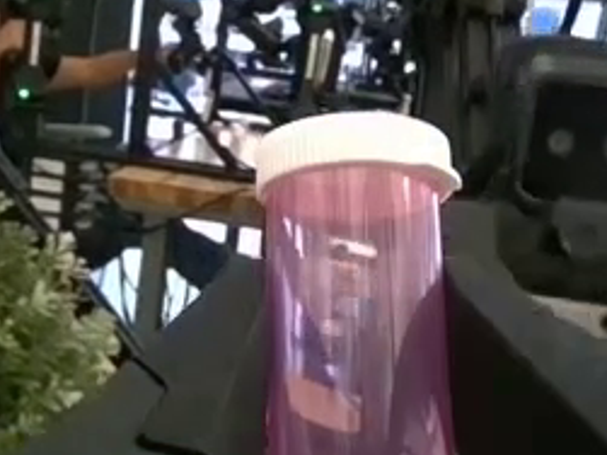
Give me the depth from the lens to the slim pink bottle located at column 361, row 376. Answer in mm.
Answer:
The depth is 92 millimeters.
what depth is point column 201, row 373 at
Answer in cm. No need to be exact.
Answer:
Looks like 7 centimeters.
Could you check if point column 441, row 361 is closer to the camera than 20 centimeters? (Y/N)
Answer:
Y
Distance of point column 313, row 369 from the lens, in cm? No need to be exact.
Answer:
About 9 centimeters.
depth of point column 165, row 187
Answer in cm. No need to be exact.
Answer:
159 centimeters from the camera.
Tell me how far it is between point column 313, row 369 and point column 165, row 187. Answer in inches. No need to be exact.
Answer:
I'd say 60 inches.
